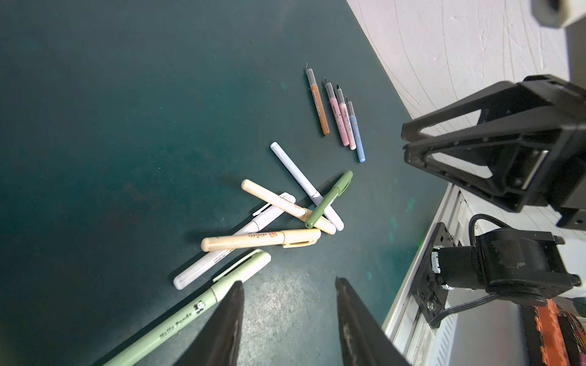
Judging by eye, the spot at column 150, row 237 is 17 centimetres from the camera.
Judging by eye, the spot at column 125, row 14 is 21 centimetres from the camera.
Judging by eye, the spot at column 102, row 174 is 16 centimetres from the camera.
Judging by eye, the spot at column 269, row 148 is 26 centimetres from the camera.
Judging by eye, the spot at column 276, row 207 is 22 centimetres from the camera.
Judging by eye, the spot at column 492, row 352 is 40 centimetres from the camera.
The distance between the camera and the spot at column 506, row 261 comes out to 28 centimetres.
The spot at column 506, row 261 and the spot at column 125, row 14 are 54 centimetres apart.
